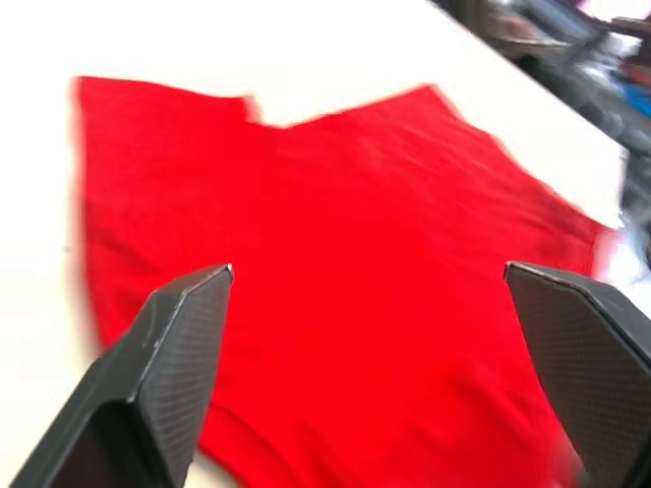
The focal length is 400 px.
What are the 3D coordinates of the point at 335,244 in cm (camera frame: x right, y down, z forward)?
(0.6, 0.1, 24.0)

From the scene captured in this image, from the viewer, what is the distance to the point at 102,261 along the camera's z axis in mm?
175

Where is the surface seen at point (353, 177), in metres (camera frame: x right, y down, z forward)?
(0.020, -0.047, 0.290)

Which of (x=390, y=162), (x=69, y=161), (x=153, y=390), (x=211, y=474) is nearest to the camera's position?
(x=153, y=390)

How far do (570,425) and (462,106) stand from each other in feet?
1.424

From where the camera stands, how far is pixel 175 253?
7.50 inches

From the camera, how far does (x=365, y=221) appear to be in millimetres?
264

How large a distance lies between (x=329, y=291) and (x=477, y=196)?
0.629 feet

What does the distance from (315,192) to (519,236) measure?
0.183 metres

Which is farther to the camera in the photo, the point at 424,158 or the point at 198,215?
the point at 424,158

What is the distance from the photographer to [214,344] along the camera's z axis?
0.085m

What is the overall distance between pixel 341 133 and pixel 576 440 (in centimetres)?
27.9

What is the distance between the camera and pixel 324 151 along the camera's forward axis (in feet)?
0.969

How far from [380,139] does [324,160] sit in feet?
0.241

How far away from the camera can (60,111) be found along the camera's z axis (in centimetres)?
22.7

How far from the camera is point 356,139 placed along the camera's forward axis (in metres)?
0.324

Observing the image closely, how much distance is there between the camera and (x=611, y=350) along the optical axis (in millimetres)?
64

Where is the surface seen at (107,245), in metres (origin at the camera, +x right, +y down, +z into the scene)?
(-0.099, 0.001, 0.181)

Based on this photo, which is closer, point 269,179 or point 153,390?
point 153,390

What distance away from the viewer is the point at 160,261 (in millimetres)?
184

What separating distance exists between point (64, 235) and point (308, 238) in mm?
121

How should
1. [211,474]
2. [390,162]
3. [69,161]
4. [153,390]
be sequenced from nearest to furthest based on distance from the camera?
[153,390] < [211,474] < [69,161] < [390,162]

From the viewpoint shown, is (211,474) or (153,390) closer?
(153,390)
